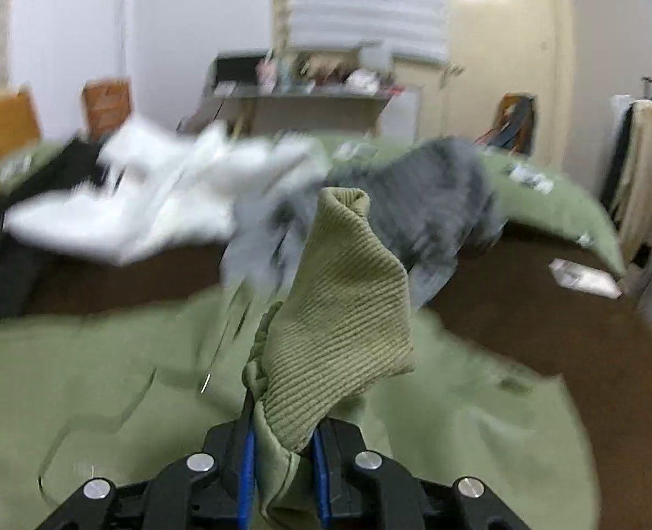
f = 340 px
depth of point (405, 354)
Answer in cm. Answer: 10.6
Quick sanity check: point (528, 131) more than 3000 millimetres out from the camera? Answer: Nope
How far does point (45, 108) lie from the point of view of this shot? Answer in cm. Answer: 113.3
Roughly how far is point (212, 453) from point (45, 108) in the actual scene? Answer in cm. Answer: 191.7
